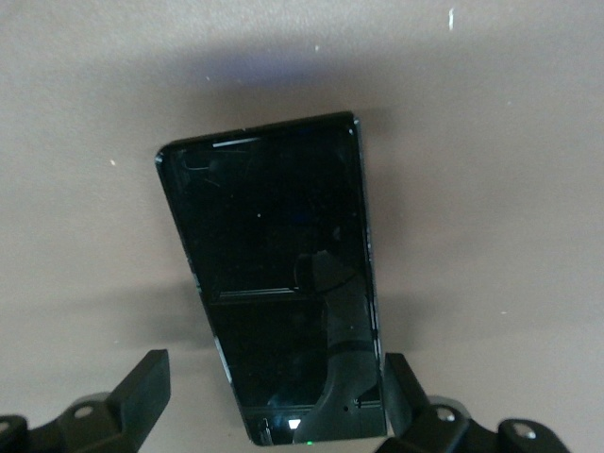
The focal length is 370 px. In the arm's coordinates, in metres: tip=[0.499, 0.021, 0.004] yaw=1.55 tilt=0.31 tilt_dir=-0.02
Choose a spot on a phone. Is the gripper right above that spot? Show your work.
Phone: at (274, 274)
Spot straight below the gripper: (280, 360)
Error right in the picture ≈ -0.001 m
Error up in the picture ≈ 0.049 m
Picture right, in the arm's axes = (cos(yaw), sin(yaw)) = (cos(1.55), sin(1.55)) = (0.021, 1.000)
Picture up, in the arm's axes = (-sin(yaw), cos(yaw)) = (-1.000, 0.021)
Move = error right × picture right + error up × picture up = -0.001 × (0.021, 1.000) + 0.049 × (-1.000, 0.021) = (-0.049, 0.000) m
Target = tip + move = (0.499, 0.021) + (-0.049, 0.000) = (0.450, 0.021) m
Length of the move = √((-0.049)² + 0.000²) = 0.049 m
Lined up (within 0.02 m)? 0.049 ≥ 0.02, so no
